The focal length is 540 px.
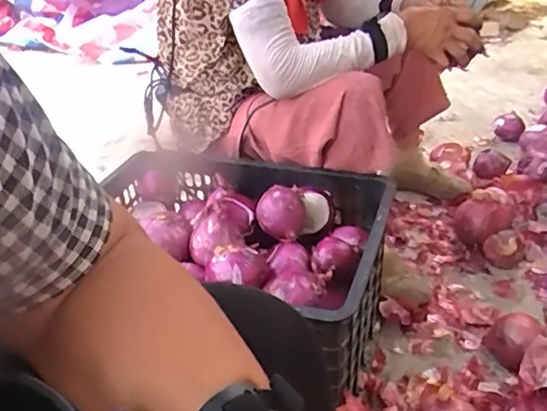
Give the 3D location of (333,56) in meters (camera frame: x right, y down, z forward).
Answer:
(0.093, -0.230, 0.832)

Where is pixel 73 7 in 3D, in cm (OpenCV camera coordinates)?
(-90.1, -88.9, 244.7)

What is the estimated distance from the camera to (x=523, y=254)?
3.585ft

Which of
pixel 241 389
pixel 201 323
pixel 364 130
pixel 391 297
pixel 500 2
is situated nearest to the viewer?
pixel 241 389

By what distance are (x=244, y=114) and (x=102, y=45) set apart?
1.53 m

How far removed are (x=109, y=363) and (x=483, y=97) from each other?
6.103ft

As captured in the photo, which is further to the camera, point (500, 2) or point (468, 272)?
point (500, 2)

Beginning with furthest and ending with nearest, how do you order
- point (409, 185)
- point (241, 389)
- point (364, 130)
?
point (409, 185) → point (364, 130) → point (241, 389)

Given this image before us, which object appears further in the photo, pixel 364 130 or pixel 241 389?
pixel 364 130

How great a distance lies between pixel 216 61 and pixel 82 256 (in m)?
0.70

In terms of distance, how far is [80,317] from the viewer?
30.7cm

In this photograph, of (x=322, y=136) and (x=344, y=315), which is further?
(x=322, y=136)

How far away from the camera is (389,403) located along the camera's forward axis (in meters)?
0.83

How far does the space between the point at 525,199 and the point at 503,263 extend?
239 mm

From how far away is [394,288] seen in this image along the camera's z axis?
3.398ft

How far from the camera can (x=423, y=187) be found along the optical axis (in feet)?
4.26

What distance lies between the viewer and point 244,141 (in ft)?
3.21

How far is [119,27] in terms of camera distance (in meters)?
2.30

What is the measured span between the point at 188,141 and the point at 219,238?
0.35m

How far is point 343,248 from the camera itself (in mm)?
780

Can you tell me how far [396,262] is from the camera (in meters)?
1.05

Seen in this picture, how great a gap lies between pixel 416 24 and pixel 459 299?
507 millimetres

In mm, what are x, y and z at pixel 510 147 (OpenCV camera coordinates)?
(640, -157, 1443)
